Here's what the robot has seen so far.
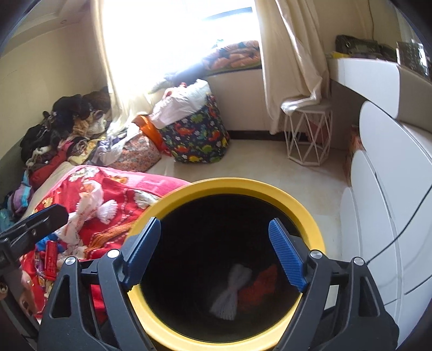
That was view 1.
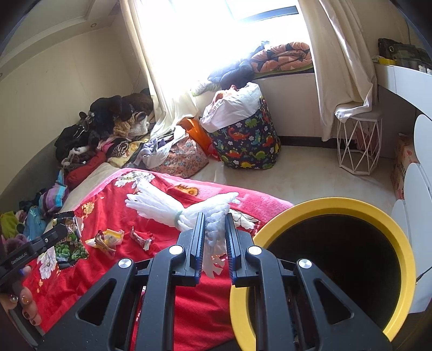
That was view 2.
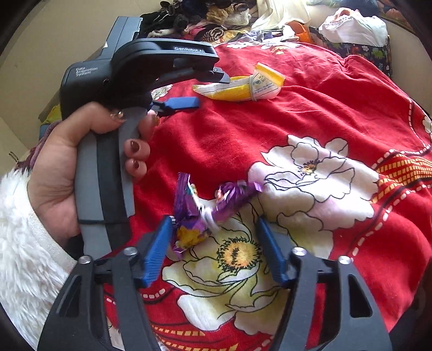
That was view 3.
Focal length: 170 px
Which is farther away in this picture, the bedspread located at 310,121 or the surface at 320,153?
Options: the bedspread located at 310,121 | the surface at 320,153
the bedspread located at 310,121
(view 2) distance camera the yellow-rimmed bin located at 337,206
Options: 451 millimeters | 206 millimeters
206 millimeters
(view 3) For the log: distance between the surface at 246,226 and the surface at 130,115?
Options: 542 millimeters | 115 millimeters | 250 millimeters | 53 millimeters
115 millimeters
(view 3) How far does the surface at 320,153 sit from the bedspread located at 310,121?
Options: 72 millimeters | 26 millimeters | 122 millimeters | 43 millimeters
43 millimeters
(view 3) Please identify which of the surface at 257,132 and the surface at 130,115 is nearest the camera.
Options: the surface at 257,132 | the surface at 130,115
the surface at 130,115
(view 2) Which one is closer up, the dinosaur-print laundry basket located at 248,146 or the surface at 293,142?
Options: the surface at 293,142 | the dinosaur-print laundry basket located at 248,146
the dinosaur-print laundry basket located at 248,146
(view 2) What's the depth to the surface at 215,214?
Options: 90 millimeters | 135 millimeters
135 millimeters
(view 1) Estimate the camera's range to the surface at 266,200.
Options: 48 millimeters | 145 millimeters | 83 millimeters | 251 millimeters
251 millimeters
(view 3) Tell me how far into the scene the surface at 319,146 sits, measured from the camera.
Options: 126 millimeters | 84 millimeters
126 millimeters
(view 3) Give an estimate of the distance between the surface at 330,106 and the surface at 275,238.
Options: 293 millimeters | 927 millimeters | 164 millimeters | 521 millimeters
164 millimeters
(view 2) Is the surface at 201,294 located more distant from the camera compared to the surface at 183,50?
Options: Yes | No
No
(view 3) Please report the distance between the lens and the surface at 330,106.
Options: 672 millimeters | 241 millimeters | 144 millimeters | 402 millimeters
144 millimeters
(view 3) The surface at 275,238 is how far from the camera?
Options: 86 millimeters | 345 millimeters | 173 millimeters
86 millimeters
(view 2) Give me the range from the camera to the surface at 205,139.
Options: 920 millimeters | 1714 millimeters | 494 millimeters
1714 millimeters
